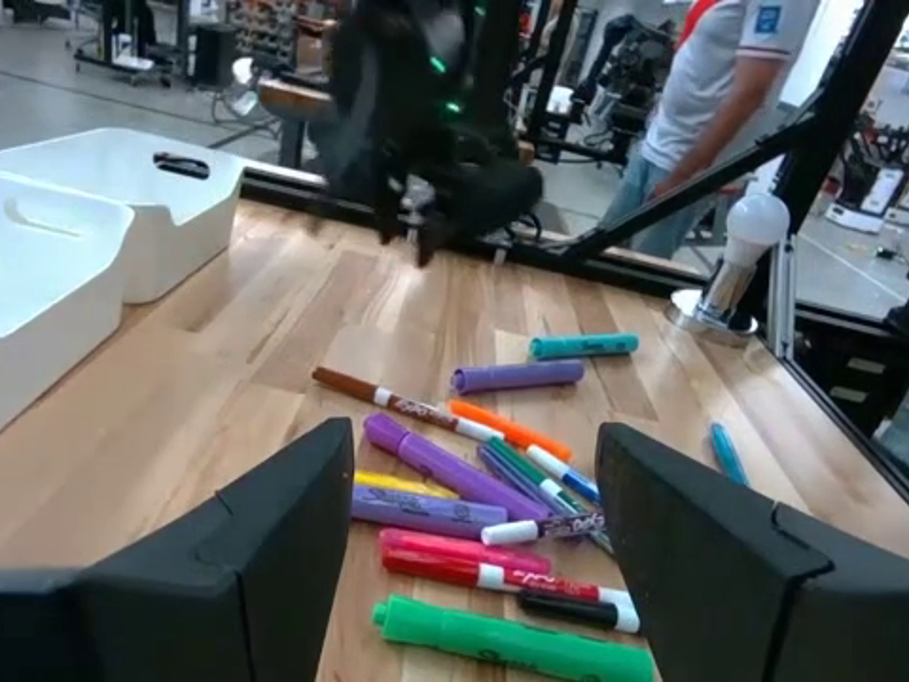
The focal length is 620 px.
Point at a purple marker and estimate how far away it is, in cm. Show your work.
Position in the image: (404, 444)
Edge pixels: (364, 421), (535, 520)
Span in pixels = √((535 − 364)² + (520 − 421)²) = 198 px
Physical span ≈ 11.6 cm
Distance from the camera = focal length × physical span / span in pixels = 620 × 11.6 / 198 = 36.3 cm
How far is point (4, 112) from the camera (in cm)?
364.3
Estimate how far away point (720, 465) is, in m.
0.444
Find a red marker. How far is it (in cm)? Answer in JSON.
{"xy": [447, 569], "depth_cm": 28.9}
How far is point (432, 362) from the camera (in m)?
0.486
